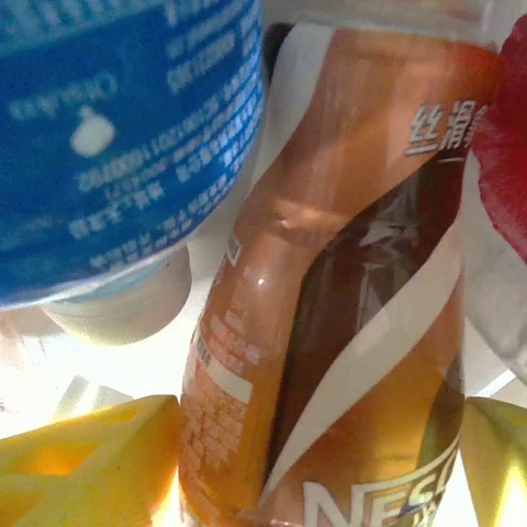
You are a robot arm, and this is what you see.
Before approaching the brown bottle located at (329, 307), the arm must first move 0.0 inches to the right and 1.4 inches up.
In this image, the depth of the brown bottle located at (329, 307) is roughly 2.6 inches.
